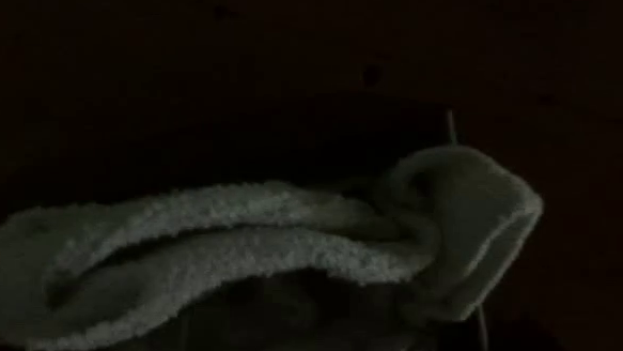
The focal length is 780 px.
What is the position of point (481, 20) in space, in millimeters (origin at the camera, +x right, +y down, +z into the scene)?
(70, -64, 347)

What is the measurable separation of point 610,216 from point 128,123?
22.1cm

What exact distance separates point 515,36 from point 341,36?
0.075 metres

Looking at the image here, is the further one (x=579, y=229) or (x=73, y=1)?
(x=579, y=229)

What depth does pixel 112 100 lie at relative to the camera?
0.320 meters

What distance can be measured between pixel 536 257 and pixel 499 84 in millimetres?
82

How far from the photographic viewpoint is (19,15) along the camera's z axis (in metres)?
0.307

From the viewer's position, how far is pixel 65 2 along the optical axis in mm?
310

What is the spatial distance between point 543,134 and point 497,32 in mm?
50

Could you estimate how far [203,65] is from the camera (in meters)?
0.326

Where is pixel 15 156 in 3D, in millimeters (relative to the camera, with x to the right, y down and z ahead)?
(-123, -8, 316)

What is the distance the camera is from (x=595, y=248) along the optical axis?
0.377 metres

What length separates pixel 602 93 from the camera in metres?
0.364

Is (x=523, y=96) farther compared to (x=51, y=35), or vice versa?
(x=523, y=96)

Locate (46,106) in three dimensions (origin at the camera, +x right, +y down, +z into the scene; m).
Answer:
(-0.109, -0.029, 0.315)

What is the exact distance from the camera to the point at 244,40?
327 millimetres

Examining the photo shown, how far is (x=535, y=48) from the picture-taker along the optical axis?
0.354 m

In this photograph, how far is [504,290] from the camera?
1.215ft

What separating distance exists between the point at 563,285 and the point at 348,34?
0.154 metres

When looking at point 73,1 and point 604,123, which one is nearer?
point 73,1

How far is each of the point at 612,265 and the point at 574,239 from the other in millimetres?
24
